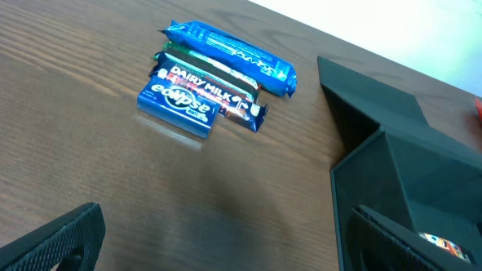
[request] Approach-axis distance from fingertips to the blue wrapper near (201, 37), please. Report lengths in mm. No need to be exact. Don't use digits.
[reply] two hundred sixty-eight millimetres
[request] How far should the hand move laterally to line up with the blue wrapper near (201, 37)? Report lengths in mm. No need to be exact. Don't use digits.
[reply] twenty-six millimetres to the left
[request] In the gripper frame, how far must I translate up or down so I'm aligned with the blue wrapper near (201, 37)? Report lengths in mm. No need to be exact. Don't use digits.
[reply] twenty-four millimetres up
